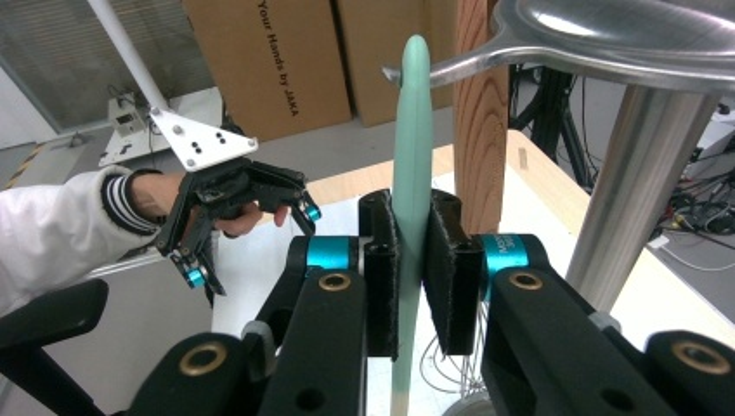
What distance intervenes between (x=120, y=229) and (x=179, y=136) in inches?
7.33

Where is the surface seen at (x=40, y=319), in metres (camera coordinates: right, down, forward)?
(-0.453, 0.156, 0.518)

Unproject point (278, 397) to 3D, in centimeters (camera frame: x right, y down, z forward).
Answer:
(-1.1, 2.3, 4.5)

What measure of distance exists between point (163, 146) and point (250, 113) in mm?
540

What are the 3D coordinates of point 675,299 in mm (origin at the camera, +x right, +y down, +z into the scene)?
(368, 110, 448)

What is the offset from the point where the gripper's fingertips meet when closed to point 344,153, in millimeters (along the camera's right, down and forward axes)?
(-128, -275, 1777)

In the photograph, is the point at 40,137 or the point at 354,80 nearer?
the point at 354,80

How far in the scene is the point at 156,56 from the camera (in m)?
2.413

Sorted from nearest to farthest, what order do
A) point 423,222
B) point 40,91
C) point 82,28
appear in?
point 423,222 → point 82,28 → point 40,91

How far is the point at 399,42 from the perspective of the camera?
177.9 cm

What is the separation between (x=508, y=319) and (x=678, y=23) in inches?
2.15

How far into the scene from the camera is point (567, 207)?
581 millimetres

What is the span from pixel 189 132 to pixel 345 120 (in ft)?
6.049

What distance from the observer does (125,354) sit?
4.051 ft

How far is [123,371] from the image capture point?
1.192 meters

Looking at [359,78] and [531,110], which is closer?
[531,110]

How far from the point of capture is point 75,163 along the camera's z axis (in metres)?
2.192

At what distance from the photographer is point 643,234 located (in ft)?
0.369

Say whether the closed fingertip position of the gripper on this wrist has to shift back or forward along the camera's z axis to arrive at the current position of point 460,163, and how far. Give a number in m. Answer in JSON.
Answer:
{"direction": "forward", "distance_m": 0.037}

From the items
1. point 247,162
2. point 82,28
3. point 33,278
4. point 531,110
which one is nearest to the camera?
point 247,162

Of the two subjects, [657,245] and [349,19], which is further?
[349,19]

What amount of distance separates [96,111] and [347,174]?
2580mm

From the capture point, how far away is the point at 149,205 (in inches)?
16.41

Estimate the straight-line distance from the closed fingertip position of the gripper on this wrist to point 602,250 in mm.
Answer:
68

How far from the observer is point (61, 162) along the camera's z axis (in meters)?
2.230

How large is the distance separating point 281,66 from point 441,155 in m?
1.375

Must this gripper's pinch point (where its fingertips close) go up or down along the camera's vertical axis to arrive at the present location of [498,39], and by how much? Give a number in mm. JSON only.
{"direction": "up", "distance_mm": 41}
